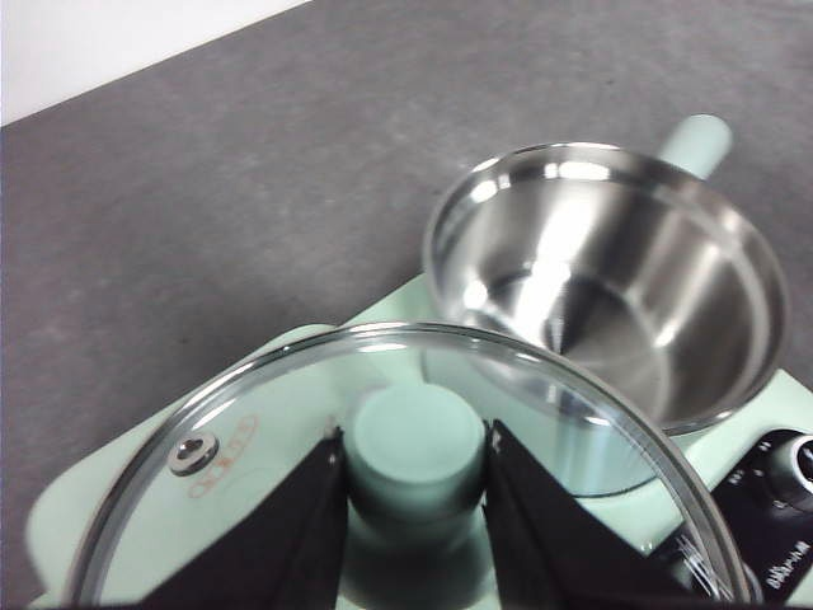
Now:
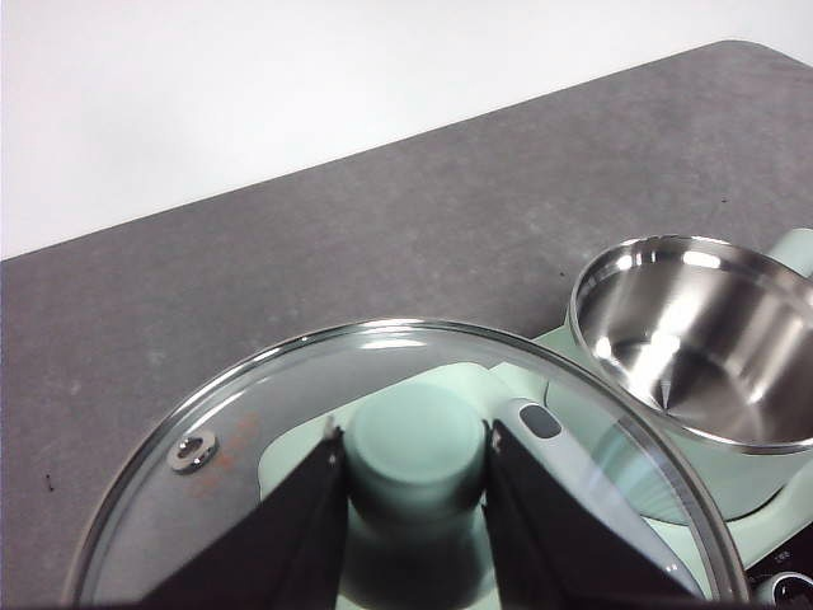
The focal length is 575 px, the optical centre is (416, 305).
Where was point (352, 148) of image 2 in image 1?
[162, 51]
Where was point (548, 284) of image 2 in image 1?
[420, 206]
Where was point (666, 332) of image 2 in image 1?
[551, 259]
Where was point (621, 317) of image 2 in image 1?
[495, 250]
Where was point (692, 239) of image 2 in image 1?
[573, 147]
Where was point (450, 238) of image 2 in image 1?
[298, 160]
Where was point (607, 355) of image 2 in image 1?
[482, 301]
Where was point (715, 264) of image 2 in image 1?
[603, 175]
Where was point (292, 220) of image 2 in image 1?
[89, 157]
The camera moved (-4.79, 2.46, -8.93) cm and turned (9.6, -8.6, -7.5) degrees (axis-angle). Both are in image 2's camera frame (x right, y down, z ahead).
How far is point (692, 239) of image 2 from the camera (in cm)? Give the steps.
Match in image 1: (573, 147)
Lens distortion: small
With the camera's turn undone = (573, 147) rotated by (-9.6, 8.6, 7.5) degrees = (678, 269)
Disparity in y = 269 - 239 = 30 px
Pixels from centre = 269 - 305 = -36 px
Depth = (focal length × move down - pixels from centre × move ahead) / disparity = (575 × 2.46 - (-36) × (-8.93)) / 30 = (1414.5 - 321.48) / 30 = 1093.02 / 30 = 36.4 cm
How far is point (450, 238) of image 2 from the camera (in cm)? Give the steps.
Match in image 1: (298, 160)
Lens distortion: small
With the camera's turn undone = (298, 160) rotated by (-9.6, 8.6, 7.5) degrees = (401, 253)
Disparity in x = 401 - 450 = -49 px
Pixels from centre = 401 - 416 = -15 px
Depth = (focal length × move right - pixels from centre × move ahead) / disparity = (575 × (-4.79) - (-15) × (-8.93)) / (-49) = (-2754.25 - 133.95) / (-49) = -2888.2 / (-49) = 58.9 cm
